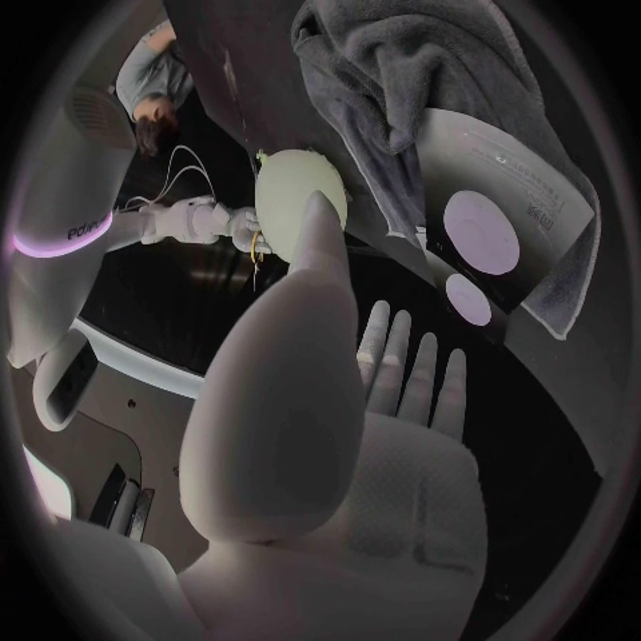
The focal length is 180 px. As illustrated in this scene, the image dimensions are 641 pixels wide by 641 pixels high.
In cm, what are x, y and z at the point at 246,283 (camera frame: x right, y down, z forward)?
(-63.5, -25.4, 143.5)

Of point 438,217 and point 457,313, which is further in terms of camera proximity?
point 457,313

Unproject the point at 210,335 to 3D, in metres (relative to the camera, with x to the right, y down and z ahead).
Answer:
(-0.990, 0.103, 1.428)

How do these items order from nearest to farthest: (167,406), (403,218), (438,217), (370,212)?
(438,217), (403,218), (370,212), (167,406)

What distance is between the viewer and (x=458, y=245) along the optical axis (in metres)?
0.170

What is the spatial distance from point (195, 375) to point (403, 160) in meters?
1.926

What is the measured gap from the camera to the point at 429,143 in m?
0.108

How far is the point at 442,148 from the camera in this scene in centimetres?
10.2

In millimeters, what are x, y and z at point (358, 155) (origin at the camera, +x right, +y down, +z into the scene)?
(45, -162, 183)

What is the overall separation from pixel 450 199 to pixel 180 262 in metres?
1.531

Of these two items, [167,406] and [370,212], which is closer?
[370,212]

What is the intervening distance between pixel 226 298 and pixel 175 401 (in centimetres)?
85.7

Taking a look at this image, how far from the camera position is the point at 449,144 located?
0.095 m

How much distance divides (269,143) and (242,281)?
3.787 ft

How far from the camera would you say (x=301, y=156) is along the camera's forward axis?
246mm

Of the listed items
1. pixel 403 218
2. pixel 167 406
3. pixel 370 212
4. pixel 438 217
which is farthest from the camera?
pixel 167 406

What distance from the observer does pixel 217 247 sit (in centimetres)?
120.2

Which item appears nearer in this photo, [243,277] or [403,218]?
[403,218]

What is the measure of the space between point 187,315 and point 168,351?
0.348 meters

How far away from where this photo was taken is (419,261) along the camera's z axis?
0.302 metres

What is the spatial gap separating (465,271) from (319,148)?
28.0 centimetres

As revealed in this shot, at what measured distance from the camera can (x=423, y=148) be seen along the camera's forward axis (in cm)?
11.6

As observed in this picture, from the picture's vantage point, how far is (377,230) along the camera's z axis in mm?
355
